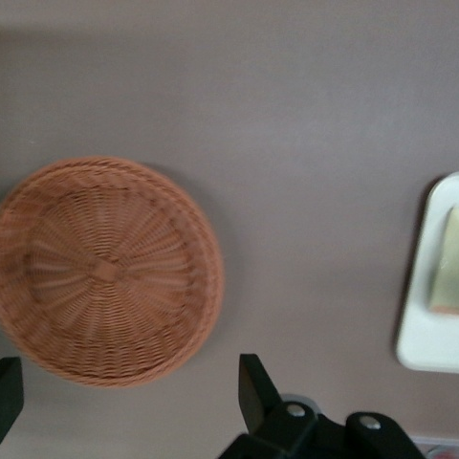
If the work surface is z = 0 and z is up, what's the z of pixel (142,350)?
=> ~3 centimeters
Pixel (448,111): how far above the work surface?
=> ~0 centimeters
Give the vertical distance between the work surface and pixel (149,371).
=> ~5 centimeters
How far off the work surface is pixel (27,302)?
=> ~2 centimeters
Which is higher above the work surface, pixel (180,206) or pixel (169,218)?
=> pixel (180,206)
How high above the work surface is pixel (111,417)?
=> ~0 centimeters
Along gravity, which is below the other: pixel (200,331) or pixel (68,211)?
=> pixel (68,211)
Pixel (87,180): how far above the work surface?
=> ~3 centimeters
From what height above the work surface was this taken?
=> ~47 centimeters
